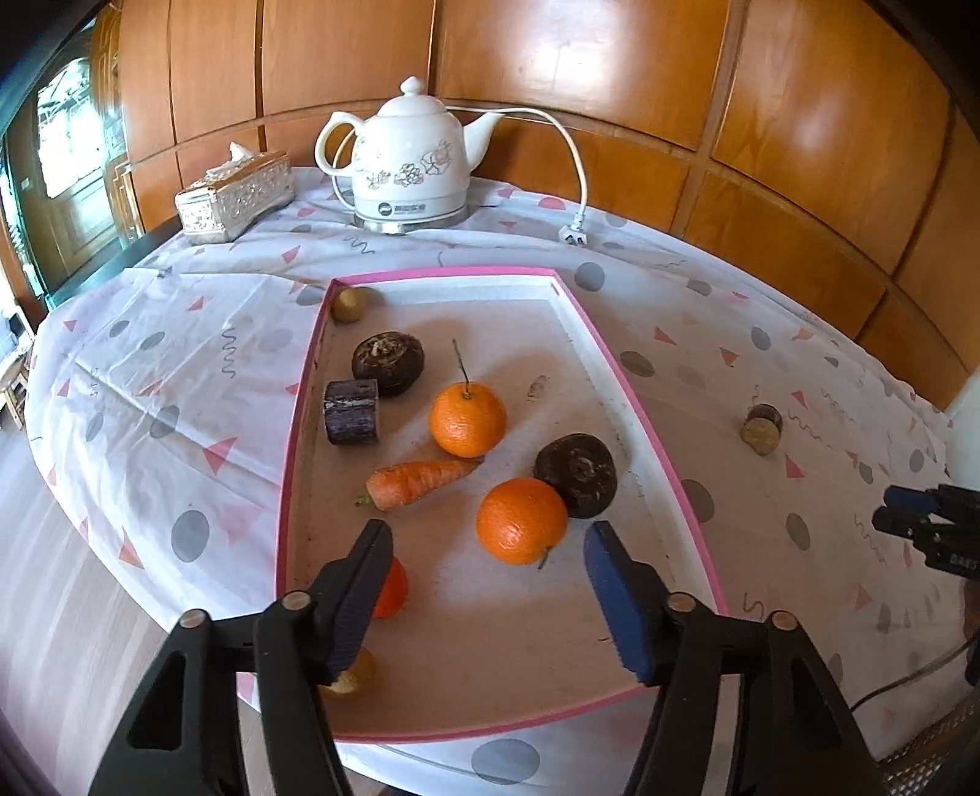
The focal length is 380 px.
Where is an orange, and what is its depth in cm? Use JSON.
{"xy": [522, 520], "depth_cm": 15.1}
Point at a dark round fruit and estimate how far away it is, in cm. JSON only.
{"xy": [576, 474], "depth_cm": 17.9}
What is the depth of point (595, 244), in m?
0.429
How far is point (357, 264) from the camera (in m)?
0.334
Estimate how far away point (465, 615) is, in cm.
15.4
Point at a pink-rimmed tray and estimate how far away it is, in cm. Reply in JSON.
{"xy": [644, 422], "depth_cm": 20.0}
